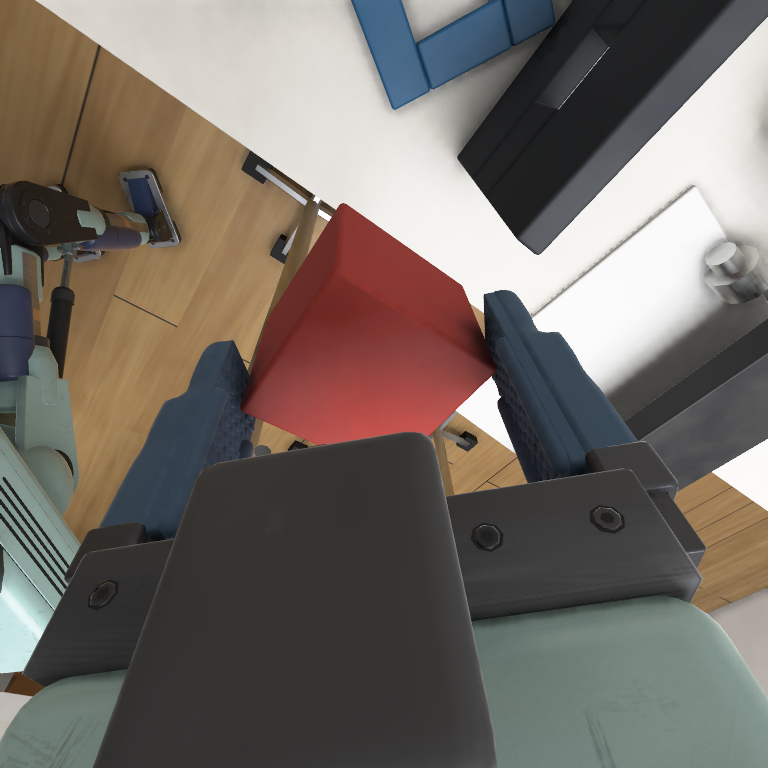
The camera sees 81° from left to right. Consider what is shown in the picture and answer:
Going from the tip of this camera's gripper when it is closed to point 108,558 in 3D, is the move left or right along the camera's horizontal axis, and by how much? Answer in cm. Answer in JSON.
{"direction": "left", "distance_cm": 4.0}

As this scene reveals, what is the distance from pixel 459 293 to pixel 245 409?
0.090 metres

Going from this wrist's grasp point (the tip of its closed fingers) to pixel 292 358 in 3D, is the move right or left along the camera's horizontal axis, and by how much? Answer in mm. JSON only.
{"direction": "left", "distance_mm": 20}

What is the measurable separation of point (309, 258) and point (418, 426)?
0.239ft

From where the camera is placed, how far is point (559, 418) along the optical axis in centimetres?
9.7

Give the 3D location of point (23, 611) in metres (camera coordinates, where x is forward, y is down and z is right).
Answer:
(0.448, 0.230, -0.364)

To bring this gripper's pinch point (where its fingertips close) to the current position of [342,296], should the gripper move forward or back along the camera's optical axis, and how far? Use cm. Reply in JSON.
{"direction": "back", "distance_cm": 3.8}

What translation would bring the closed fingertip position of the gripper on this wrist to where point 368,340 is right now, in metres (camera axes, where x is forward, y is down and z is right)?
(-0.029, -0.001, 0.002)

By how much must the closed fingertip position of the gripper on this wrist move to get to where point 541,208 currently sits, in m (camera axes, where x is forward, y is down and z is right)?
(0.014, -0.056, 0.068)

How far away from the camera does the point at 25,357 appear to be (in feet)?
1.833

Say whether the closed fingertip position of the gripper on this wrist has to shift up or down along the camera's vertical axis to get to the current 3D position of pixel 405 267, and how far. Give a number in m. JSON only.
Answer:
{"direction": "up", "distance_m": 0.028}

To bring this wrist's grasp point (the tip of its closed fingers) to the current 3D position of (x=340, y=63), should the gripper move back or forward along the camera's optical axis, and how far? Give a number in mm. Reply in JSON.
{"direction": "forward", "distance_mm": 104}

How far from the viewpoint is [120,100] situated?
0.853 m

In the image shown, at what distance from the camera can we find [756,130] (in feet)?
0.957

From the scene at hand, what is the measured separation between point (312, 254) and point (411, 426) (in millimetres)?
71

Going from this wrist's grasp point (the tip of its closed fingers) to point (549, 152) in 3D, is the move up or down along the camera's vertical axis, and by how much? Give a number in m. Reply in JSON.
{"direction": "up", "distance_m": 0.085}

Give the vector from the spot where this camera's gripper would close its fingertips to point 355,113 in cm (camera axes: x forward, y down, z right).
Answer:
(12.0, -15.7, -1.1)

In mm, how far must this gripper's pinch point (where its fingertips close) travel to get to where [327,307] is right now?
38

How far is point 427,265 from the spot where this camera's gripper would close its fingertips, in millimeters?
43

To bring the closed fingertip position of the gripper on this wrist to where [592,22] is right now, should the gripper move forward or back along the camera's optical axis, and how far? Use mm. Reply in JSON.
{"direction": "forward", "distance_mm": 53}
